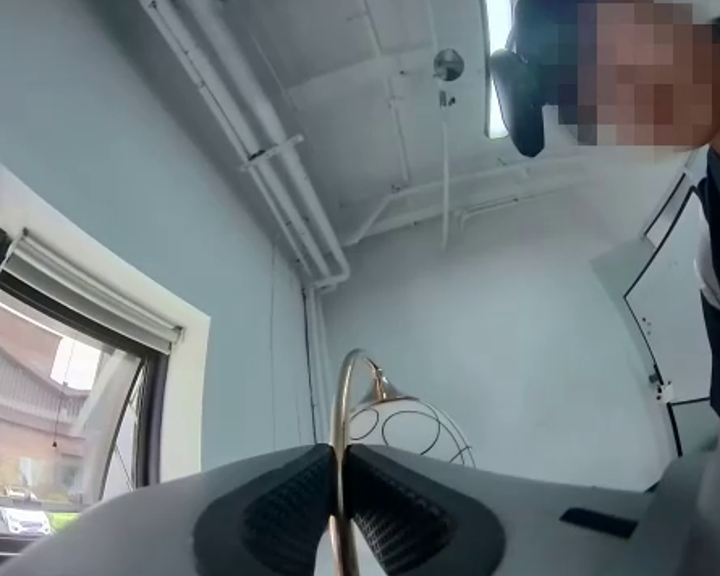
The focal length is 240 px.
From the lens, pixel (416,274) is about 233 centimeters away.
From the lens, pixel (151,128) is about 75 centimeters away.
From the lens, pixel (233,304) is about 104 centimeters away.
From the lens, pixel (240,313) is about 107 centimeters away.
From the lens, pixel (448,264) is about 233 centimeters away.
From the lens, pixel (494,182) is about 240 centimeters away.
